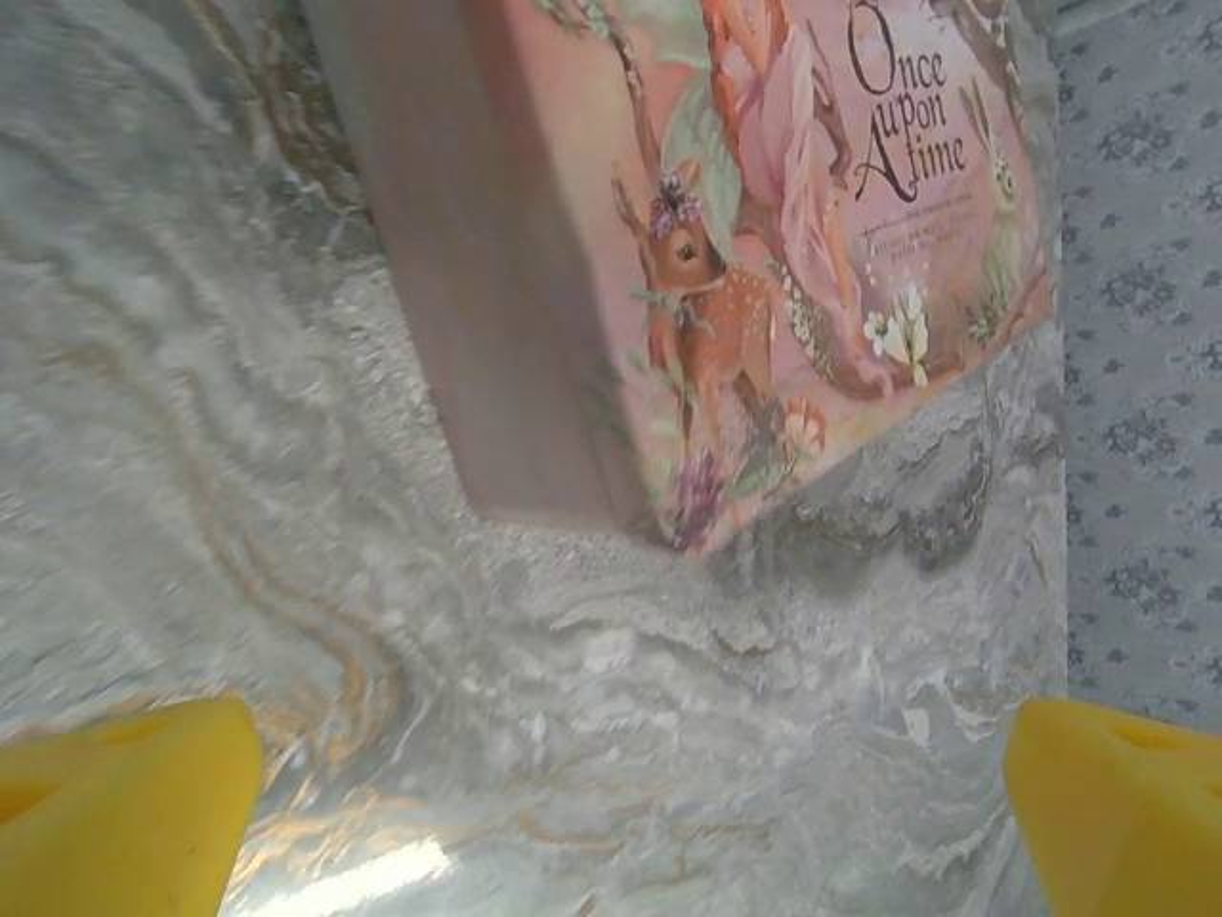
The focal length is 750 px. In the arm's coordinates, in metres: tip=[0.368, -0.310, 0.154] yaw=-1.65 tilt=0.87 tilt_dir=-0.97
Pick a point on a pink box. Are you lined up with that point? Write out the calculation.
Pink box: pixel (764, 249)
Spot straight below the gripper: (280, 620)
Offset right in the picture ≈ 0.087 m
Offset up in the picture ≈ 0.093 m
Picture right, in the arm's axes = (cos(yaw), sin(yaw)) = (cos(-1.65), sin(-1.65)) = (-0.079, -0.997)
Picture up, in the arm's axes = (-sin(yaw), cos(yaw)) = (0.997, -0.079)
Move = offset right * picture right + offset up * picture up = 0.087 * (-0.079, -0.997) + 0.093 * (0.997, -0.079) = (0.086, -0.094) m
Target = tip + move = (0.368, -0.310) + (0.086, -0.094) = (0.454, -0.404) m
Distance to move = sqrt(0.086^2 + (-0.094)^2) = 0.127 m
Lined up (within 0.02 m)? 0.127 >= 0.02, so no
